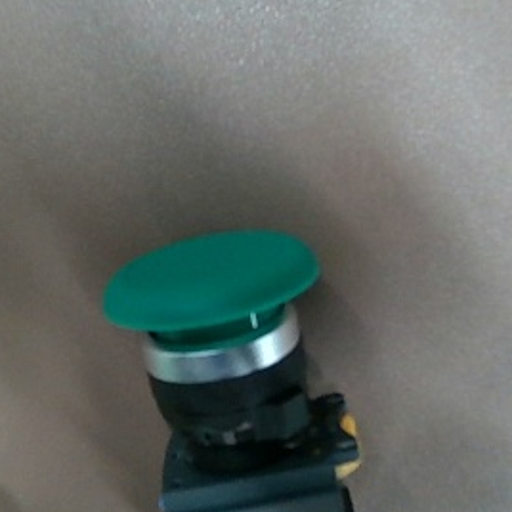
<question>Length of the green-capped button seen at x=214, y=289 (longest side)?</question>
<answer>I make the green-capped button seen at x=214, y=289 about 3.9 cm.</answer>
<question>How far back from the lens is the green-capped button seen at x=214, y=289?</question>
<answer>13.1 cm from the camera.</answer>
